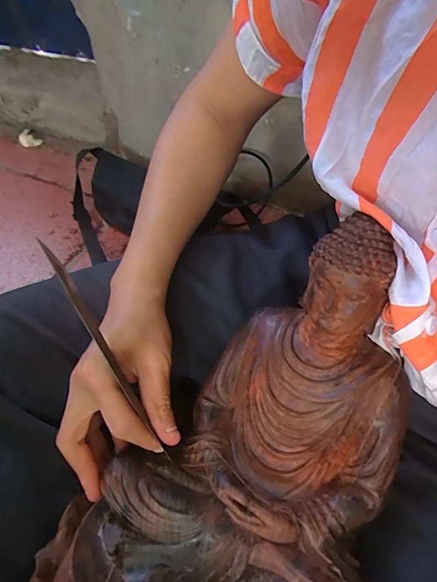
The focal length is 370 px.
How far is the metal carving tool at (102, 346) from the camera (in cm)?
24.2
